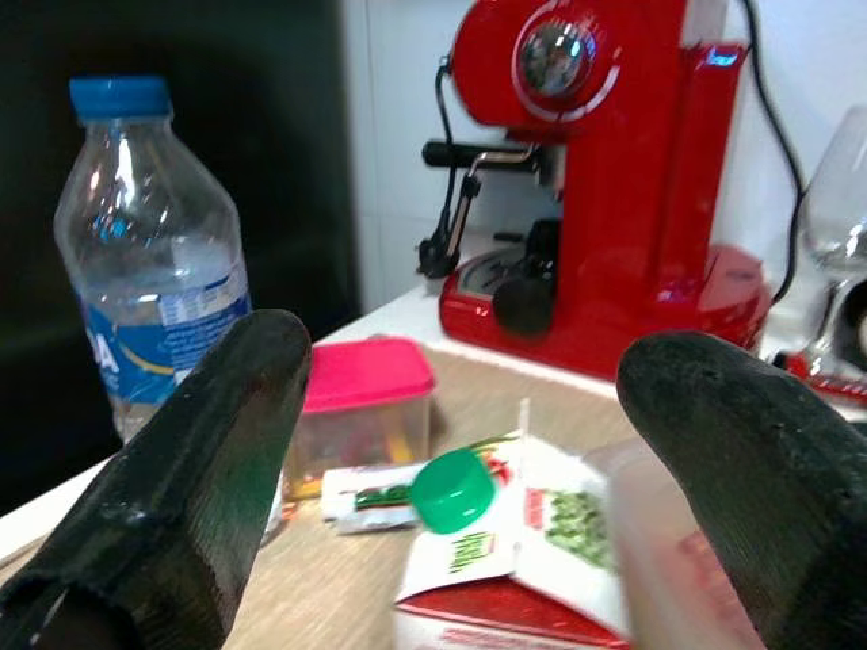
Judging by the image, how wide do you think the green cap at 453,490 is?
That'd be about 0.027 m.
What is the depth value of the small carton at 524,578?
0.160 m from the camera.
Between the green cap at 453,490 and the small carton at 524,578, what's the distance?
About 0.033 m.
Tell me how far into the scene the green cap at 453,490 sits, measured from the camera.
I'd estimate 0.174 m.
